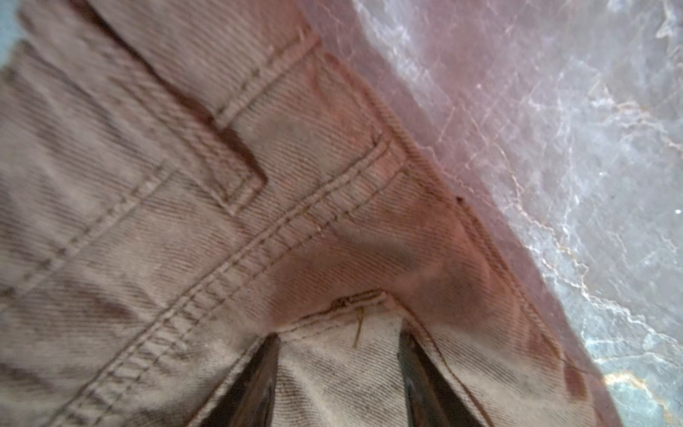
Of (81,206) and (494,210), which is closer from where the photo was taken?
(81,206)

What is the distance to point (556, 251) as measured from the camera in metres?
0.112

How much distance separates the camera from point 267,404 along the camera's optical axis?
0.089m

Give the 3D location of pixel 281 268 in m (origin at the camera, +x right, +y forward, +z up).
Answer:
(-0.023, 0.094, -0.021)

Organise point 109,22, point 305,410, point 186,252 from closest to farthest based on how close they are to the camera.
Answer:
point 109,22, point 186,252, point 305,410

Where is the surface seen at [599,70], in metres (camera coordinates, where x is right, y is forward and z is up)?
(0.103, 0.094, 0.052)

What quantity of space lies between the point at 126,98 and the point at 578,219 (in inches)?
6.95

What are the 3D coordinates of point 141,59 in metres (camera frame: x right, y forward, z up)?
(-0.055, 0.066, 0.039)

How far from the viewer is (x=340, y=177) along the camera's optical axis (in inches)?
3.47

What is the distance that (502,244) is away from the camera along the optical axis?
10.8 cm

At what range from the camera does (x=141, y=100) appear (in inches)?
2.65

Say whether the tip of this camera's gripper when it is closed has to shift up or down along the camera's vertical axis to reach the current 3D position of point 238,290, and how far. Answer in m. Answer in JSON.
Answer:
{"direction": "up", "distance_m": 0.022}

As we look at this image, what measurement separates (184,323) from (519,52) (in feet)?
0.528

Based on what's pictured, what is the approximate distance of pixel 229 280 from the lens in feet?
0.303

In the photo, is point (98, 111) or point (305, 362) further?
point (305, 362)

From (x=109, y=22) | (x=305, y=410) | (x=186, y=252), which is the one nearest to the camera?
(x=109, y=22)

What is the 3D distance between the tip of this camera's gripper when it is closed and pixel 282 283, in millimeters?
33

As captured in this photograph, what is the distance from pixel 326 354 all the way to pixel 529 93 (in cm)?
12.8

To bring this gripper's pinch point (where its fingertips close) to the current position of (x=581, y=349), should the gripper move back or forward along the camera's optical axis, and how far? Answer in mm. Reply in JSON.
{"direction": "forward", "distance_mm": 34}

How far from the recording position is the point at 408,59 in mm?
87

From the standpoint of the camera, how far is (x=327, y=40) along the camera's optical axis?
0.083m

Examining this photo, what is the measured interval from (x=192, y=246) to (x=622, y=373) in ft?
0.753

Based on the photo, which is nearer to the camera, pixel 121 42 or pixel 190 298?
pixel 121 42

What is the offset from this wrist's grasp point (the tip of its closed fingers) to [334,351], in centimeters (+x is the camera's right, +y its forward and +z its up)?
(-0.1, 0.7, -0.4)

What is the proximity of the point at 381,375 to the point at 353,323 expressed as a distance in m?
0.028

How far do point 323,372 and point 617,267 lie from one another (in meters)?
0.149

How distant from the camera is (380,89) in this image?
88 mm
